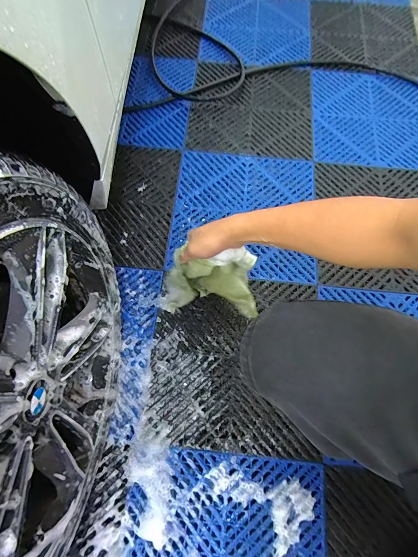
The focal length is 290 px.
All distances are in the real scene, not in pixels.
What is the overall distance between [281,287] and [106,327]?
42.8 cm

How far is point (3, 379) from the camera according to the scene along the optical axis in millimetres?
322

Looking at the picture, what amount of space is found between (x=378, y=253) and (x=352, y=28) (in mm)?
1149

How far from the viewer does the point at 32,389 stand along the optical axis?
37.5cm

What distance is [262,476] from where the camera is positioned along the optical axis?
61.1 cm

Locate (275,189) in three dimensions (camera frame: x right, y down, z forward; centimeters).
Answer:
(19.1, -25.6, 84.9)

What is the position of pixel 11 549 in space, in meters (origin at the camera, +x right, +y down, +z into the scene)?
(-0.219, 0.302, 0.327)

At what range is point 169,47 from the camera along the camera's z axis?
3.270 ft

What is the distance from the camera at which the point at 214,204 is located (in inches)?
32.79

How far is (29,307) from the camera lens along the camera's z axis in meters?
0.344

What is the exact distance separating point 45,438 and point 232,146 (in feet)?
2.767

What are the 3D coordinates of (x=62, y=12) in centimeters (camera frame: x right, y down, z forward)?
(-16.6, -30.2, 33.4)

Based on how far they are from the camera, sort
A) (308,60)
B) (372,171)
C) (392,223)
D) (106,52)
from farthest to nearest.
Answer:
(308,60), (372,171), (106,52), (392,223)

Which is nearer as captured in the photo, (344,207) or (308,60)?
(344,207)

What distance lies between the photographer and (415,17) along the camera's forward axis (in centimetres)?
115.7

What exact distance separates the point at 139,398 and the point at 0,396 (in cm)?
38.7

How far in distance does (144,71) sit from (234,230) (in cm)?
85.2

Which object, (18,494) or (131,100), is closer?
(18,494)

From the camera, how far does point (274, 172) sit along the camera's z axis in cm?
86.5

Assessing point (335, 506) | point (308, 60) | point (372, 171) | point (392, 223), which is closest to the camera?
point (392, 223)

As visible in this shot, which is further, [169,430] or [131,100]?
[131,100]

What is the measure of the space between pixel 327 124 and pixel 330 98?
116mm

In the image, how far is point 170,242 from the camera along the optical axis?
78.8 centimetres
